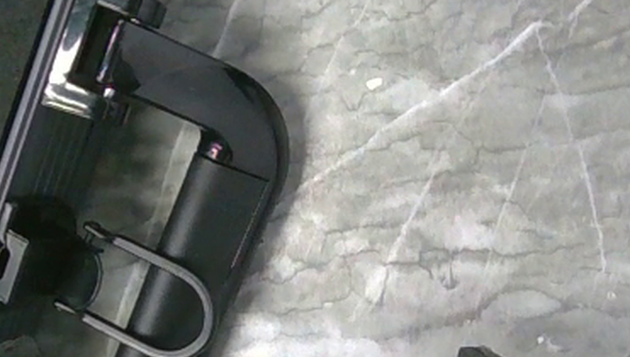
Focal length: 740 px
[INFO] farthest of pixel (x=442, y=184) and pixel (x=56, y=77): pixel (x=442, y=184)
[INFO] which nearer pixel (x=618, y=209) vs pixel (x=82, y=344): pixel (x=618, y=209)
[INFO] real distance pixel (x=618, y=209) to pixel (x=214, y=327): 12 cm
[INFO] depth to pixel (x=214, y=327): 21 cm
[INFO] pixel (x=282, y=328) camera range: 22 cm
